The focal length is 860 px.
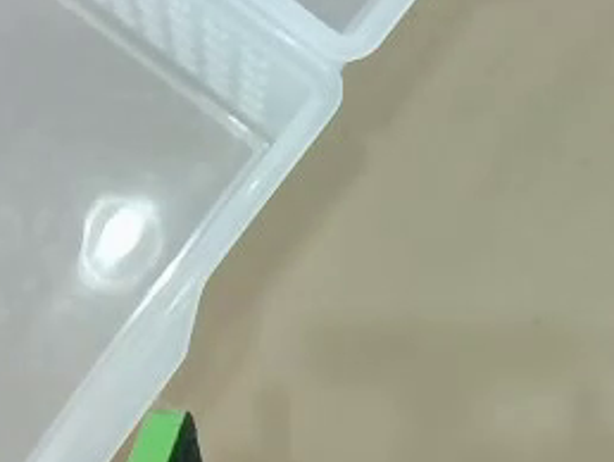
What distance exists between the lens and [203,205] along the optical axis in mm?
251

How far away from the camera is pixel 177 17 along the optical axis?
0.719 ft

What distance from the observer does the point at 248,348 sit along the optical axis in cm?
25.7

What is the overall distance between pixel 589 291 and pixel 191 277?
136 millimetres

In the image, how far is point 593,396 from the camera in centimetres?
25.9

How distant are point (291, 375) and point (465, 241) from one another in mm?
67

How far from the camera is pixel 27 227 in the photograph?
250mm

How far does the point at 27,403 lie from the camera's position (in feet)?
0.80

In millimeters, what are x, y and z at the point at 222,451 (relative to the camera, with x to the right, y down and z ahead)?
(-26, 66, 255)

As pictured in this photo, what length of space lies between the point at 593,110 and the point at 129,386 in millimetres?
172

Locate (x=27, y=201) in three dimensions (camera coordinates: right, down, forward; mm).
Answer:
(-84, -8, 250)

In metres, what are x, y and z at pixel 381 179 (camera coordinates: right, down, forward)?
(0.023, -0.016, 0.263)

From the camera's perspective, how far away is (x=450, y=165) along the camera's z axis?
0.866ft

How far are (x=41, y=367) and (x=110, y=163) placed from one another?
64 millimetres

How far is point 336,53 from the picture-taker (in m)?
0.19

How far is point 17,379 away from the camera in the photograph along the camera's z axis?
9.67 inches

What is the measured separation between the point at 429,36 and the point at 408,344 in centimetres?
9.7

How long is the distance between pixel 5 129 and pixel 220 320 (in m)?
0.09
